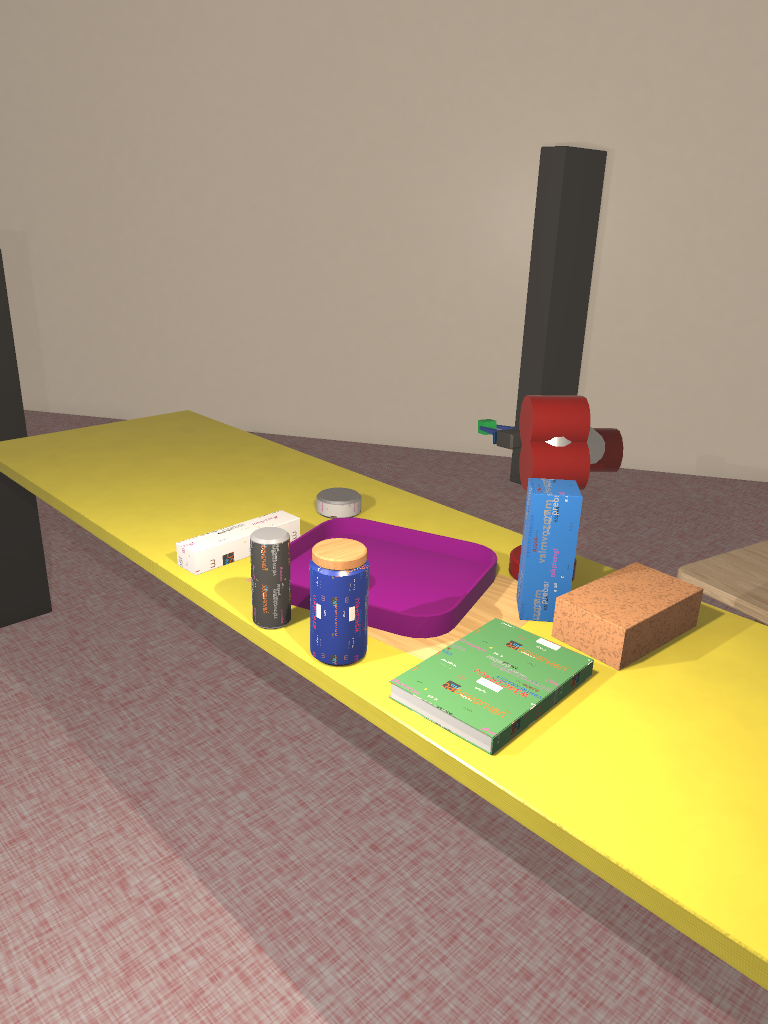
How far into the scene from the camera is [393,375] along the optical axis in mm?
4331

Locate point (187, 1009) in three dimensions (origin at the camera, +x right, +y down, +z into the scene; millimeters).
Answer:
(-334, 845, 1331)

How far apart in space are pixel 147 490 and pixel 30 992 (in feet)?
2.982

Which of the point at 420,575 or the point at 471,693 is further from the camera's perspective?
the point at 420,575

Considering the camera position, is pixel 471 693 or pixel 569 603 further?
pixel 569 603

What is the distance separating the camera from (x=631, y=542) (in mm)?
3270

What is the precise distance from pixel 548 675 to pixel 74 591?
2182 mm

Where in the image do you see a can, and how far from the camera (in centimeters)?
[338,503], 144.3 centimeters

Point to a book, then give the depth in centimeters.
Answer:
(491, 683), 92.8 centimeters

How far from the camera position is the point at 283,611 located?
3.507 ft

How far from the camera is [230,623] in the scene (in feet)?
3.706

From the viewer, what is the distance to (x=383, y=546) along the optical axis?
4.394 feet

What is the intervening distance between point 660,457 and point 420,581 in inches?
128.93

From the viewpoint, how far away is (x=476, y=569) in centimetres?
126.5

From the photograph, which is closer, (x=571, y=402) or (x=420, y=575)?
(x=571, y=402)

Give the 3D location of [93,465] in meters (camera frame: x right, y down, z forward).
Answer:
(-0.632, -0.101, 1.704)

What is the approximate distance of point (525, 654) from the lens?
991mm

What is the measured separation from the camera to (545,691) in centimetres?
91.6

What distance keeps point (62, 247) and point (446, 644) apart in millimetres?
4327
